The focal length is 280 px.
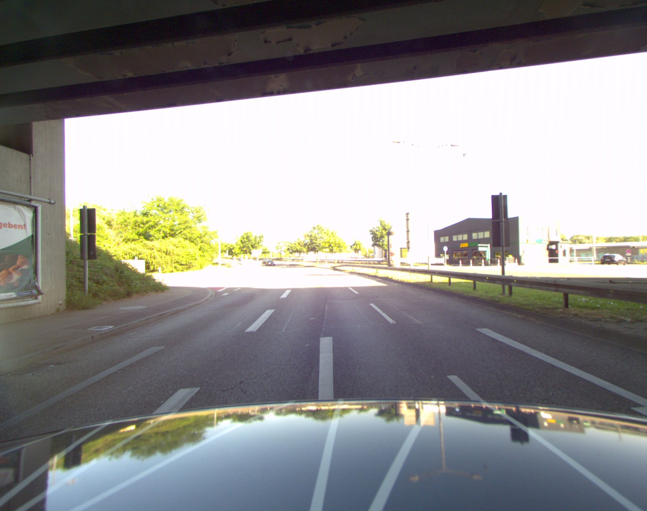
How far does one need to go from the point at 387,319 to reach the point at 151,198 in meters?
62.2

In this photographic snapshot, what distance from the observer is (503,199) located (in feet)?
29.6

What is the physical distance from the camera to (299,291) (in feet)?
50.9

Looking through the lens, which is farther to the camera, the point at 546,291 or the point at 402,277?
the point at 402,277

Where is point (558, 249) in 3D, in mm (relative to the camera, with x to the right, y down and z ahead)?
(37029, -996, 40889)

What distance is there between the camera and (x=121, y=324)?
782 centimetres

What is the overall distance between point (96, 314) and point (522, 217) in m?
48.2

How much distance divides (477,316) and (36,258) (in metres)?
12.1

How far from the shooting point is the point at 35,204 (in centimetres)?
761

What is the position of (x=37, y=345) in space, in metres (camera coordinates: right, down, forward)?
(-5.70, 1.82, 5.95)

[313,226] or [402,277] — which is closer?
[402,277]

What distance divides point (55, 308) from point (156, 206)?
5297 cm

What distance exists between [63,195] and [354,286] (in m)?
13.3

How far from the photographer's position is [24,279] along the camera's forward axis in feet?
25.5

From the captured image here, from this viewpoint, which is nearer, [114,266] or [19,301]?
[19,301]

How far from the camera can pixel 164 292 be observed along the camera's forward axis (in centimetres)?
1500

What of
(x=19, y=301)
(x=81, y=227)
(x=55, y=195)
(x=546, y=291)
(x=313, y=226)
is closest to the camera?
(x=546, y=291)

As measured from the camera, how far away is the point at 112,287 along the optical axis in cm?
1219

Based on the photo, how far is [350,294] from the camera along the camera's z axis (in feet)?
42.5

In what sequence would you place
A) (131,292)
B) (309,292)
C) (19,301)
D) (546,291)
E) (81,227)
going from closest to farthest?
1. (546,291)
2. (19,301)
3. (81,227)
4. (131,292)
5. (309,292)

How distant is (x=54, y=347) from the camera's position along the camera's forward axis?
589 centimetres

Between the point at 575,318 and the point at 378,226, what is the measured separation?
4885 cm

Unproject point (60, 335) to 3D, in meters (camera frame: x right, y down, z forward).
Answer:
(-5.87, 1.82, 6.65)
